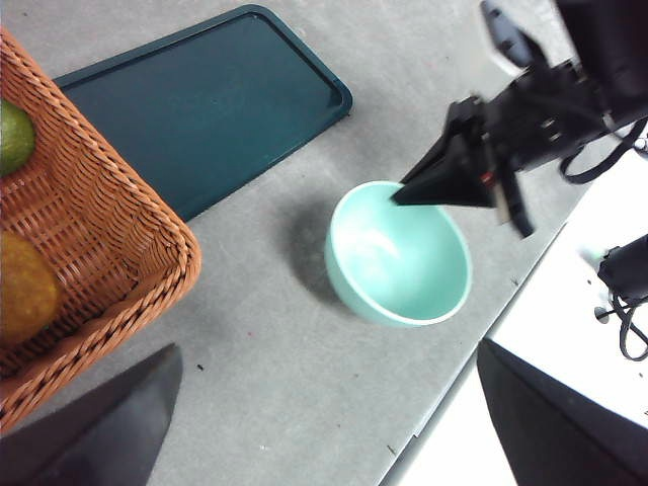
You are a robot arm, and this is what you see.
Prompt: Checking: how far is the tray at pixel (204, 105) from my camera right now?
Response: approx. 43.0 centimetres

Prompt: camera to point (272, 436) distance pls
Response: approx. 33.2 centimetres

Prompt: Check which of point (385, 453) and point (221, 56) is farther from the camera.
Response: point (221, 56)

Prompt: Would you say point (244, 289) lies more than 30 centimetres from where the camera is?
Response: yes

